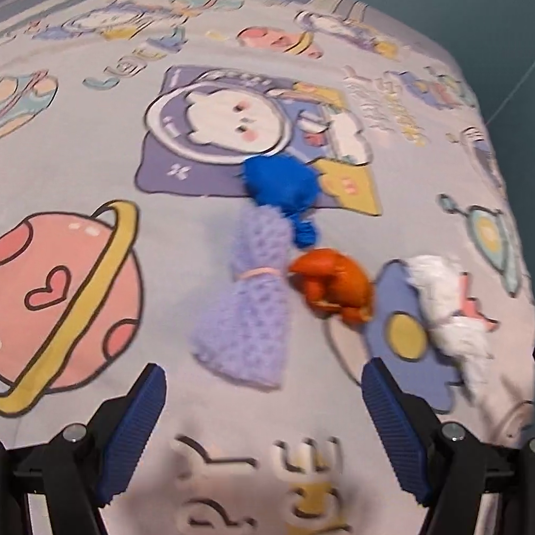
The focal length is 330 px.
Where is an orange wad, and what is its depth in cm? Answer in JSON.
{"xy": [335, 289], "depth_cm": 23.4}
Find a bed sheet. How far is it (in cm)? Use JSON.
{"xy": [51, 177], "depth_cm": 24.6}
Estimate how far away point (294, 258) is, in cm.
26.3
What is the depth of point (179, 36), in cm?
42.0
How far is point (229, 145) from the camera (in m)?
0.312
